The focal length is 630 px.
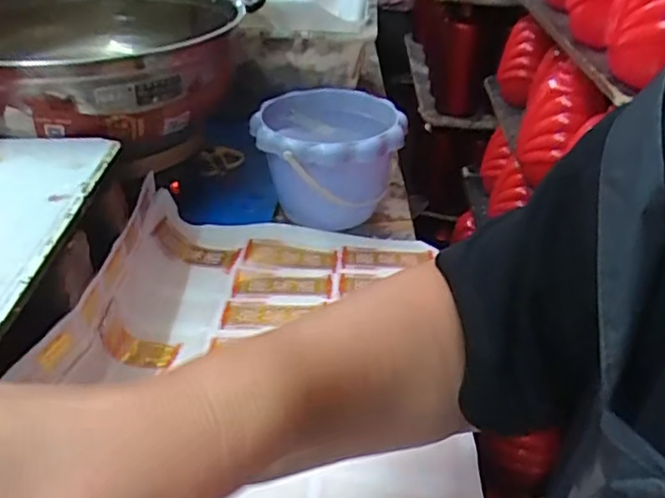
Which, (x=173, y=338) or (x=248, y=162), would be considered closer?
(x=173, y=338)

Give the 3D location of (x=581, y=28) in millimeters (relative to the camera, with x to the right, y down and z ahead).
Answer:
(245, -216, 617)

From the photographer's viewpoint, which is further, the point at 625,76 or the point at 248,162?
the point at 248,162

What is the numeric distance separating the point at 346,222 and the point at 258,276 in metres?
0.130

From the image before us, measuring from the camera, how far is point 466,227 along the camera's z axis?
1.264 meters

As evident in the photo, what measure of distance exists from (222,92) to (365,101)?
0.164 m

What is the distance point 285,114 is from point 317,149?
0.420 feet

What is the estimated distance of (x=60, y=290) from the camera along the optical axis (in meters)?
0.423

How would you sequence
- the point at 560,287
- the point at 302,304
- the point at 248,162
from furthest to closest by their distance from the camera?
the point at 248,162
the point at 302,304
the point at 560,287

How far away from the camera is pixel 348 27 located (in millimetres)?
857

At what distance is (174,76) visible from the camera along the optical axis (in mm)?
559

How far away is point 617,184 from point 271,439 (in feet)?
0.533

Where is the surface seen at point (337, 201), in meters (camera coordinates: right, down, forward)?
(0.005, -0.050, 0.664)

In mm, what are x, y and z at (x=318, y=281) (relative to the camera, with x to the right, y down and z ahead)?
(-14, 31, 613)

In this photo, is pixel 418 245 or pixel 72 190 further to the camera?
pixel 418 245

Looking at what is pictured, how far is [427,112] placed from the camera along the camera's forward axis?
1.373 m

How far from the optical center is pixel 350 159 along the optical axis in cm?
60.3

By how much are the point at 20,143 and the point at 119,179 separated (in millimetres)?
89

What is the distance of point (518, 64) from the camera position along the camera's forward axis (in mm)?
993

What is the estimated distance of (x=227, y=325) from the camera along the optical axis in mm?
554

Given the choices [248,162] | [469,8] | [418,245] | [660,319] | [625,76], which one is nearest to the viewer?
[660,319]

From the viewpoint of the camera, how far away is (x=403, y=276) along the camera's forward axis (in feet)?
1.121

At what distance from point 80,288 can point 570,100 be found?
0.538m
